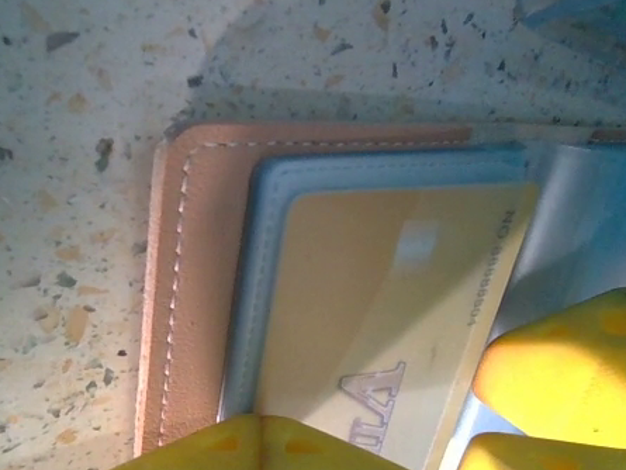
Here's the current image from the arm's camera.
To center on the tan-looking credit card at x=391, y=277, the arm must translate right.
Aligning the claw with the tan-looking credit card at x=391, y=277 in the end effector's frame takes 2.2 cm right and 2.5 cm up.
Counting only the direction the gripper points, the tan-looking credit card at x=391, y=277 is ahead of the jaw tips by 1.4 cm.
